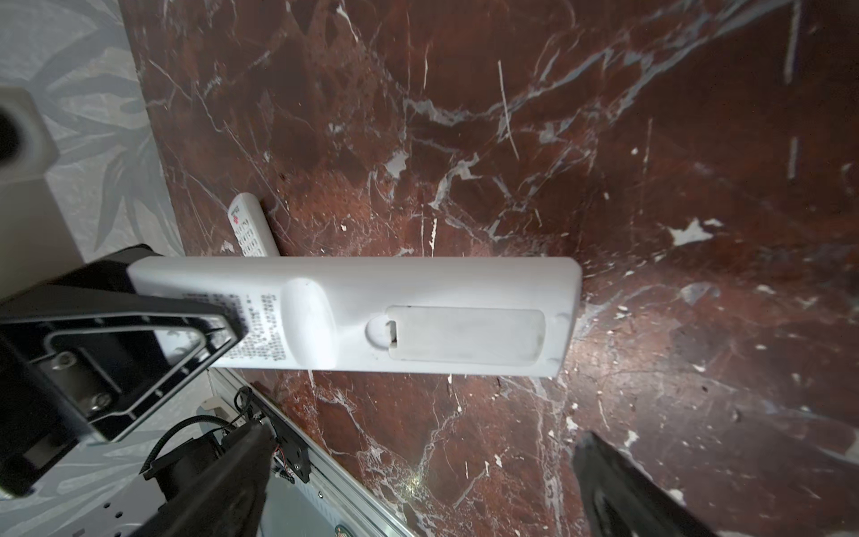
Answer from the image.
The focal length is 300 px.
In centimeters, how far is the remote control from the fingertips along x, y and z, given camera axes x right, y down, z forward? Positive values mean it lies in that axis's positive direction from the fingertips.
-1.7, -3.6, 2.0
